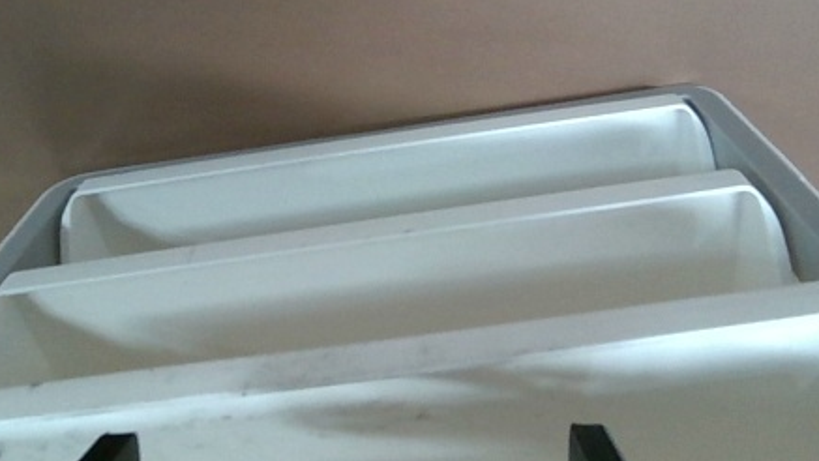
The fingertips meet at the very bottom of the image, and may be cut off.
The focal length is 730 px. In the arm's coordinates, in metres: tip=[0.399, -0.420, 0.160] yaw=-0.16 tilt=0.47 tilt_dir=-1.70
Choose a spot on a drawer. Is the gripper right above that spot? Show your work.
Drawer: at (400, 396)
Going straight down, the gripper lands at: (360, 410)
Offset right in the picture ≈ 0.009 m
Offset up in the picture ≈ 0.005 m
Picture right, in the arm's axes = (cos(yaw), sin(yaw)) = (cos(-0.16), sin(-0.16)) = (0.987, -0.159)
Picture up, in the arm's axes = (-sin(yaw), cos(yaw)) = (0.159, 0.987)
Move = offset right · picture right + offset up · picture up = 0.009 · (0.987, -0.159) + 0.005 · (0.159, 0.987) = (0.010, 0.004) m
New position = tip + move = (0.399, -0.420) + (0.010, 0.004) = (0.409, -0.416) m
Length of the move = √(0.010² + 0.004²) = 0.011 m
Lined up (within 0.02 m)? 0.011 < 0.02, so yes
